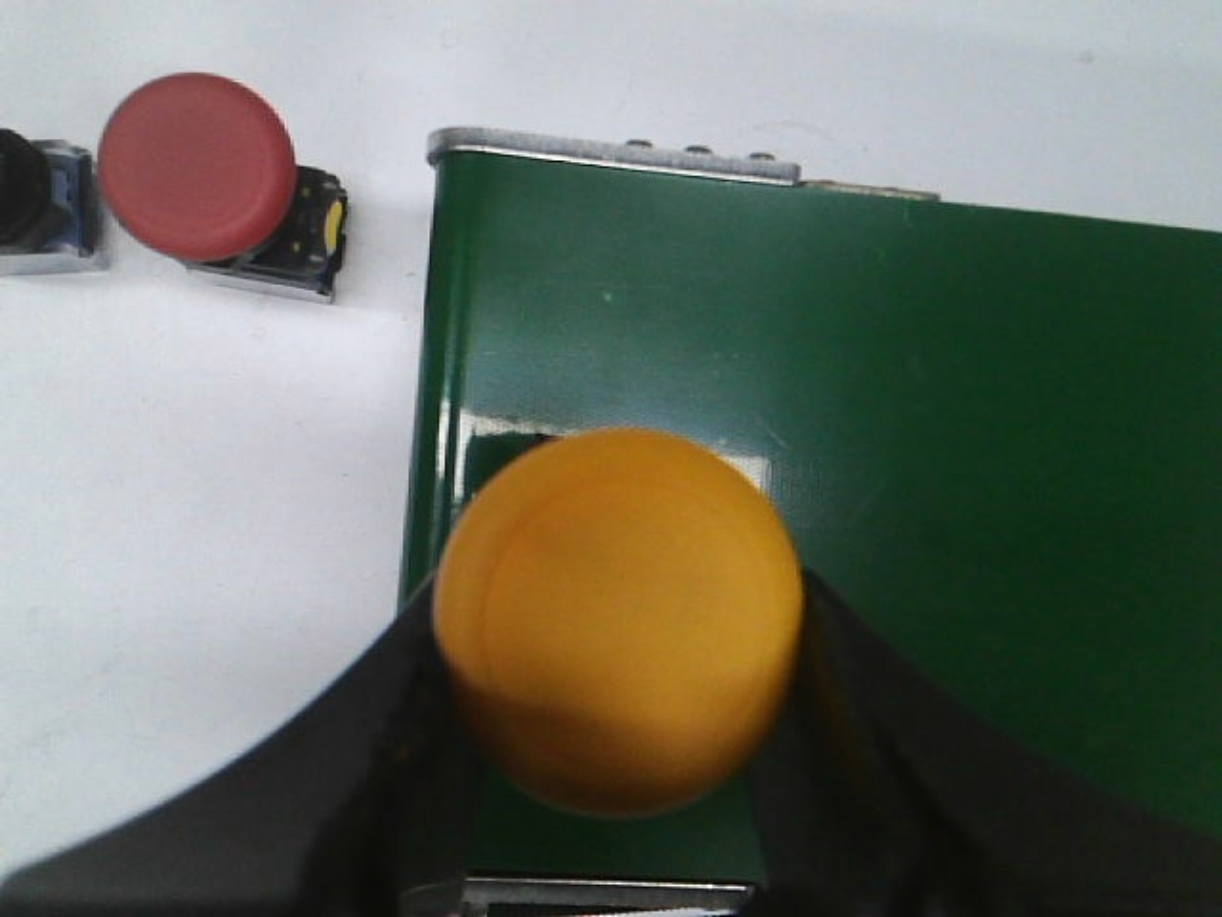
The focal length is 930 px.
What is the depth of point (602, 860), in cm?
19.7
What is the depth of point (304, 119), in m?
0.270
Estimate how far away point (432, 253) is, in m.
0.207
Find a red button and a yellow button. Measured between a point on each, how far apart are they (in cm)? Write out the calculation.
Red button: at (197, 172), depth ≈ 19.4 cm
Yellow button: at (617, 606), depth ≈ 10.2 cm
Difference in the image plane ≈ 11.1 cm
Depth difference = 19.4 - 10.2 = 9.2 cm
Total distance = √(difference in the image plane² + depth difference²) = √(11.1² + 9.2²) = 14.4 cm
